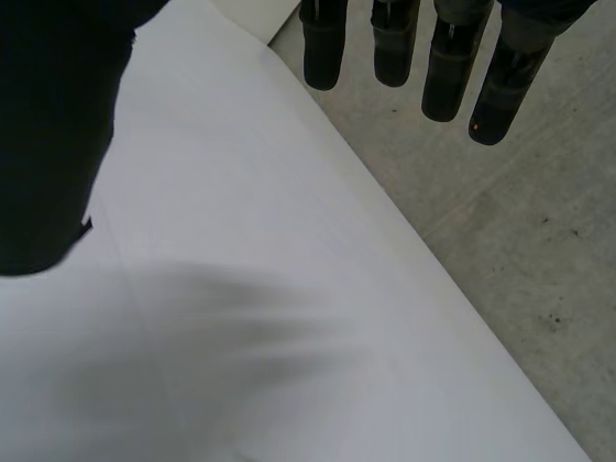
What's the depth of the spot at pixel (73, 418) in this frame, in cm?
14.5 cm
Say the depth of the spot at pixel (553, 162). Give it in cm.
59.7 cm
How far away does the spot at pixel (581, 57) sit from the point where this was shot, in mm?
595 mm
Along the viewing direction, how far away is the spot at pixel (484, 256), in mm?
634 mm
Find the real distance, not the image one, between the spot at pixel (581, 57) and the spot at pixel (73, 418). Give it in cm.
70.8 cm
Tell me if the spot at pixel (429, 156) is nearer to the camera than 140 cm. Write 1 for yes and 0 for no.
1
